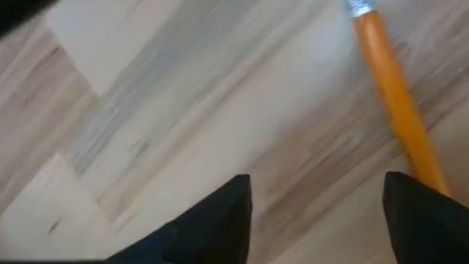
### How far is the orange pencil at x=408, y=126 from the end of the gripper fingers in millimeters? No need to be exact. Spell it out.
thirty millimetres

